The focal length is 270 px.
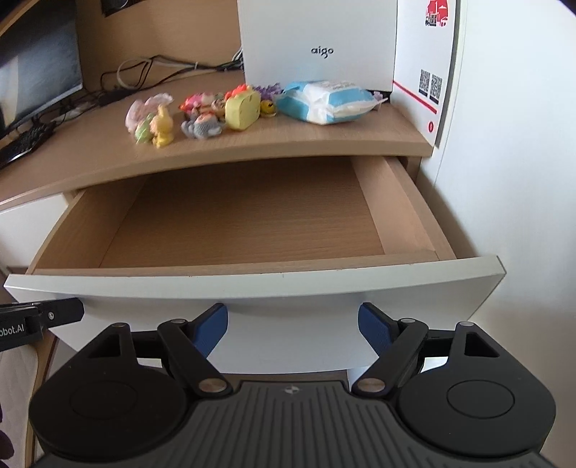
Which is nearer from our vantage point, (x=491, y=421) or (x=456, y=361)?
(x=491, y=421)

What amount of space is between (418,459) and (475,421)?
0.017 metres

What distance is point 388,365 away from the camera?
2.54 inches

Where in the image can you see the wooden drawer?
(234,215)

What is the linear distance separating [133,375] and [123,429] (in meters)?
0.018

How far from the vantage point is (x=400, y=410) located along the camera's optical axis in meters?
0.047

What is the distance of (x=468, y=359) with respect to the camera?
5.9 centimetres

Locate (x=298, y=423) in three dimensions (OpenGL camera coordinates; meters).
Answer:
(0.001, -0.034, -0.045)

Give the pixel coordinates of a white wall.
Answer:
[504,162]

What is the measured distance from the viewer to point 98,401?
0.042 meters

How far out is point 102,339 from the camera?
0.226 feet

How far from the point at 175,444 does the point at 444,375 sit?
0.064m

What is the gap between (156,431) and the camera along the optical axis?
0.127 ft

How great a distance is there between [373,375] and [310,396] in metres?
0.018

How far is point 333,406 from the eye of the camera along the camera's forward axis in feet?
0.164

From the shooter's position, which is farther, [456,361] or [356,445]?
[456,361]

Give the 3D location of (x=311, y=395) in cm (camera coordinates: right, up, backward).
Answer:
(0.4, -3.2, -5.4)

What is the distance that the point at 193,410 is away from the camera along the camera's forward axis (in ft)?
0.155
